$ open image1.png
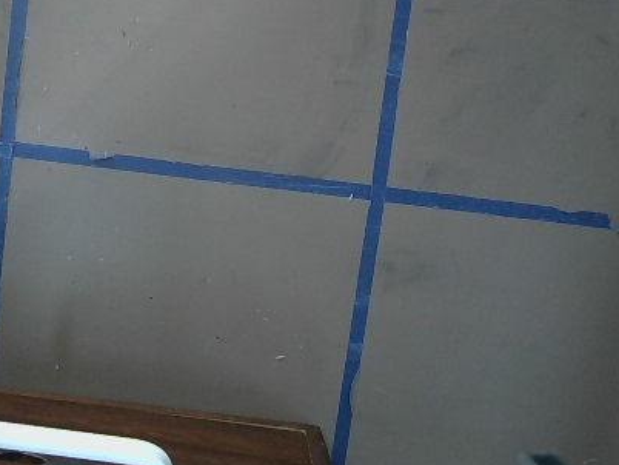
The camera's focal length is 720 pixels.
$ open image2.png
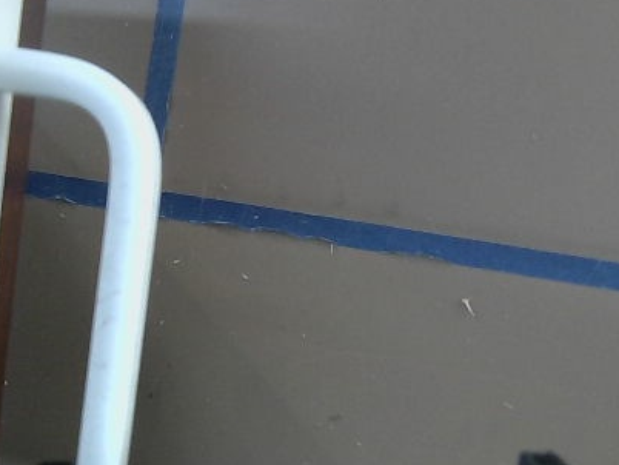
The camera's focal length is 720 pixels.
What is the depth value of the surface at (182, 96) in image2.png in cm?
approx. 25.1 cm
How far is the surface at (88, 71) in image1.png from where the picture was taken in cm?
approx. 44.2 cm
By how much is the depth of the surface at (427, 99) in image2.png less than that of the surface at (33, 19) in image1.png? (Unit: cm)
18.3 cm
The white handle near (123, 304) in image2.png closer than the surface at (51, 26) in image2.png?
yes
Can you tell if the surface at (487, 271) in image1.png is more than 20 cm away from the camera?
yes
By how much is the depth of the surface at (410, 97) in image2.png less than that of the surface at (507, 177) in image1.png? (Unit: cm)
22.2 cm
